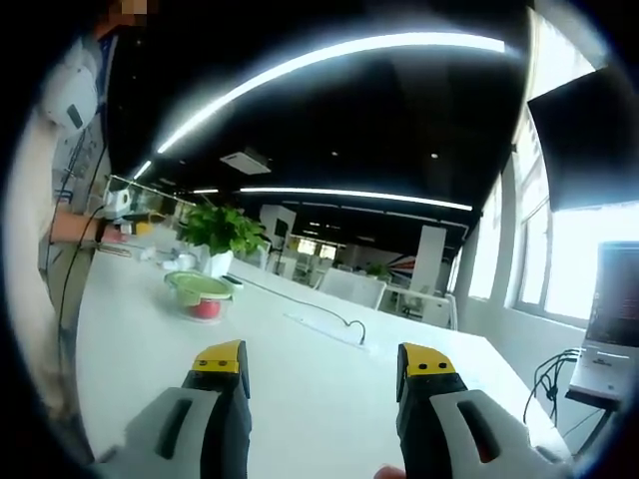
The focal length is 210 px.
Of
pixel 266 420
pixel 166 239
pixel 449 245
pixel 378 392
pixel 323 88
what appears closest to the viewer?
pixel 266 420

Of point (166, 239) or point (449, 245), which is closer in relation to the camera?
point (166, 239)

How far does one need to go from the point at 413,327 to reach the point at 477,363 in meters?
0.388

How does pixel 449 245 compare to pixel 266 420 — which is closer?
pixel 266 420

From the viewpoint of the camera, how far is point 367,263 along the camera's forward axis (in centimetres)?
512.9

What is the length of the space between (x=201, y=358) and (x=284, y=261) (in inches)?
191.98

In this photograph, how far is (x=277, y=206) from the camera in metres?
5.349

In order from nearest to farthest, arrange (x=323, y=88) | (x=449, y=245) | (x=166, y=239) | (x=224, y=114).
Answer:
(x=166, y=239) < (x=323, y=88) < (x=224, y=114) < (x=449, y=245)

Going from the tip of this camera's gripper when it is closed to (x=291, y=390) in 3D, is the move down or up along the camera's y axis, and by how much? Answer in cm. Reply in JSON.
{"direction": "down", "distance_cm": 15.5}

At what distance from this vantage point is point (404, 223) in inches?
199.38

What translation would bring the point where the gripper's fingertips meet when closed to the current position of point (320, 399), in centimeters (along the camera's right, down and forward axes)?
(-2.5, 16.6, 12.0)

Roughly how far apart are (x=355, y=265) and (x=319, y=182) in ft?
7.251

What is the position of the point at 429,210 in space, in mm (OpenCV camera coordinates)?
(2178, -799, 4266)

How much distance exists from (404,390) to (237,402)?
0.069 meters

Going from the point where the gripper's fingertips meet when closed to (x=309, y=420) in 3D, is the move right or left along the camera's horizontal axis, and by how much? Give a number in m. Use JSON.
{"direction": "left", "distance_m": 0.038}

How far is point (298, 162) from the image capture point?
367.4 cm

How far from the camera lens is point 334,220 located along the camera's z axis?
5.333 m

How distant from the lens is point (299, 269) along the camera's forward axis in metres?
5.271

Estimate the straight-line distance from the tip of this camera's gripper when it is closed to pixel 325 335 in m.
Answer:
0.452

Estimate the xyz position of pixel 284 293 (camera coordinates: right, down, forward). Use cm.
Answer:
(-21.1, 21.5, 92.4)

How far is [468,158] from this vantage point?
221.6 cm

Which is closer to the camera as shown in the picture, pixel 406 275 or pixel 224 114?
pixel 224 114

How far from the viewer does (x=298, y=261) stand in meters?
5.310

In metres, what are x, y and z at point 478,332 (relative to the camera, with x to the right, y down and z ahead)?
(1.716, 1.005, 1.869)

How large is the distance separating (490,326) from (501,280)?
0.482 meters

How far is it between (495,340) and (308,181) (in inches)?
165.89

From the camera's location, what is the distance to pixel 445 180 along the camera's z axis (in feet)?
9.553
